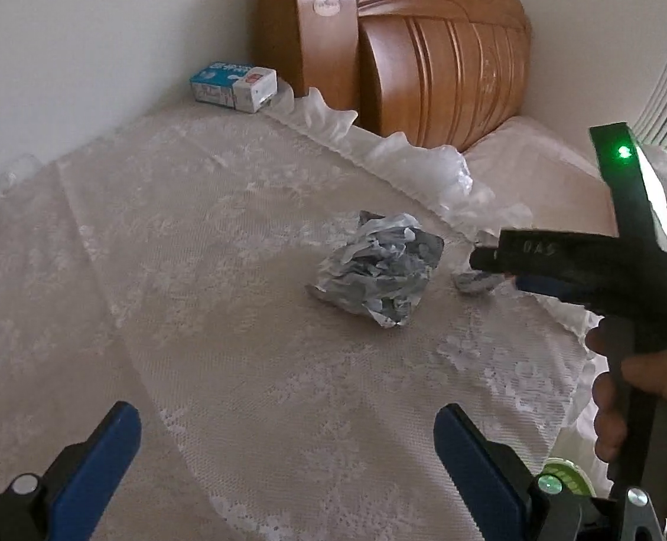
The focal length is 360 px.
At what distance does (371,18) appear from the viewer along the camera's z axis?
1.633ft

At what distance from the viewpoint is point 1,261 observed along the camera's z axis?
0.793 ft

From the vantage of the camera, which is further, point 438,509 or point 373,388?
point 373,388

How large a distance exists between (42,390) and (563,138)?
1.925m

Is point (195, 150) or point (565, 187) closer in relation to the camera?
point (195, 150)

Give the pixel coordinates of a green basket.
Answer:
(569,478)

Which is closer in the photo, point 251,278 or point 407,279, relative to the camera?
point 407,279

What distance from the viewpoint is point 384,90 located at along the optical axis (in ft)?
1.844

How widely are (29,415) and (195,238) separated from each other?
192 millimetres

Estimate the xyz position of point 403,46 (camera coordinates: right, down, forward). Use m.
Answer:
(0.139, -0.410, 0.569)

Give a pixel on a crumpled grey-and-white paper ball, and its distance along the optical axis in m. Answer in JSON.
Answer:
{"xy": [376, 269], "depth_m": 0.238}

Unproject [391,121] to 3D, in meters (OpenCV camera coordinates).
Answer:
(0.108, -0.267, 0.612)

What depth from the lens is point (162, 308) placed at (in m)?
0.239

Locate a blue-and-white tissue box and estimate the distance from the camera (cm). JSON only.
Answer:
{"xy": [234, 84], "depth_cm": 41.0}

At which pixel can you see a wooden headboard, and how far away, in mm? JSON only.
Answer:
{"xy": [441, 45], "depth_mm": 659}

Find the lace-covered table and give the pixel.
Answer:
[175, 311]

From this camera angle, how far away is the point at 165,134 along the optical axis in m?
0.389

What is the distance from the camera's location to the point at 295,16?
39.9cm

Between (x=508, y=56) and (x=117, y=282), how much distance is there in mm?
1333

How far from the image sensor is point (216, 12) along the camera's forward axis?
0.400 m

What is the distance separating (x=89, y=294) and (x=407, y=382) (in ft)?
0.802

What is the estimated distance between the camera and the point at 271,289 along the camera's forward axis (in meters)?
0.262
